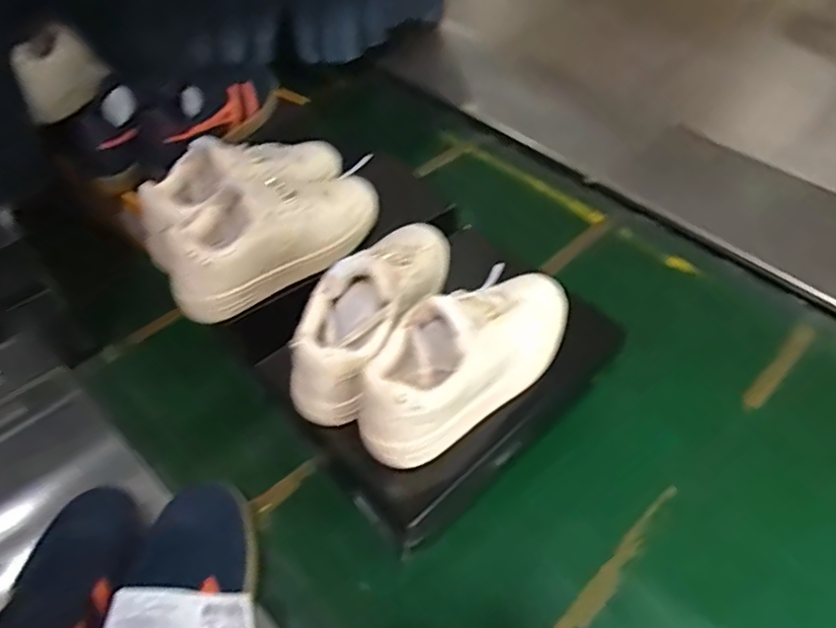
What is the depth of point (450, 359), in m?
0.541
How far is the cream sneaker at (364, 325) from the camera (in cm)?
62.6
